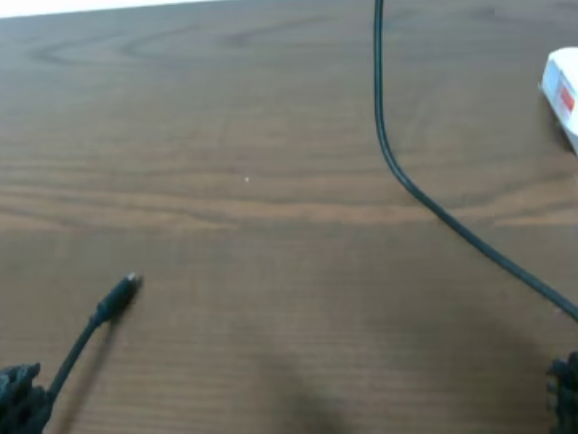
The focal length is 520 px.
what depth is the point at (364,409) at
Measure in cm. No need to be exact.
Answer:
About 21 cm
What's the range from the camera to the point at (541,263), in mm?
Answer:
About 252 mm
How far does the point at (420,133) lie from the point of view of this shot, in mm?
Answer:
About 339 mm
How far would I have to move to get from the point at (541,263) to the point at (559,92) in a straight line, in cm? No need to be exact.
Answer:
About 11 cm
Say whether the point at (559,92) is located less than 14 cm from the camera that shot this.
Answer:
Nope
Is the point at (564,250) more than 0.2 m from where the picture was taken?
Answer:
Yep
